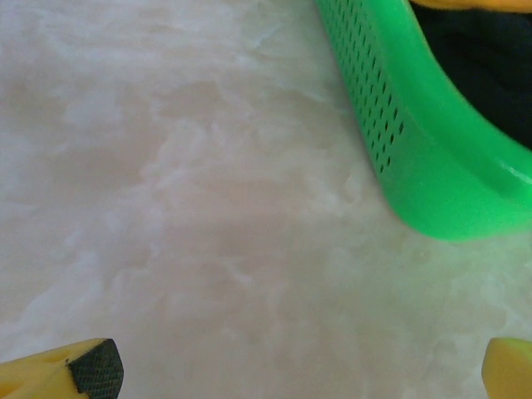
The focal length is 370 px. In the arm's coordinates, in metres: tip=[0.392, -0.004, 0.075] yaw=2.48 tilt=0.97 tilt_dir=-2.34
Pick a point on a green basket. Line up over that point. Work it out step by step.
Green basket: pixel (414, 176)
Spot straight below the gripper: (277, 382)
Gap right in the picture: about 0.050 m
Gap up in the picture: about 0.076 m
Picture right, in the arm's axes = (cos(yaw), sin(yaw)) = (cos(2.48), sin(2.48)) = (-0.789, 0.614)
Picture up, in the arm's axes = (-sin(yaw), cos(yaw)) = (-0.614, -0.789)
Move = gap right * picture right + gap up * picture up = 0.050 * (-0.789, 0.614) + 0.076 * (-0.614, -0.789) = (-0.086, -0.029) m
New position = tip + move = (0.392, -0.004) + (-0.086, -0.029) = (0.306, -0.033) m
Distance to move = sqrt((-0.086)^2 + (-0.029)^2) = 0.091 m
Already lined up (within 0.02 m)? 0.091 >= 0.02, so no
